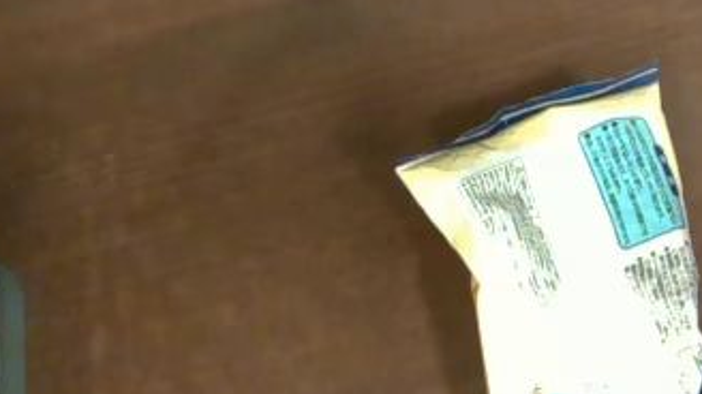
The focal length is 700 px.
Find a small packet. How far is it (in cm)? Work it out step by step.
Pixel: (546, 193)
Endpoints: (483, 350), (697, 303)
Size in pixels = sqrt((697 - 483)^2 + (350 - 303)^2) = 219 px
Real size: about 9.5 cm
Depth = focal length * real size / size in pixels = 700 * 9.5 / 219 = 30.4 cm
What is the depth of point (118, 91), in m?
0.42
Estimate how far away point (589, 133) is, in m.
0.33
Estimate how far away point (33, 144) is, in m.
0.42
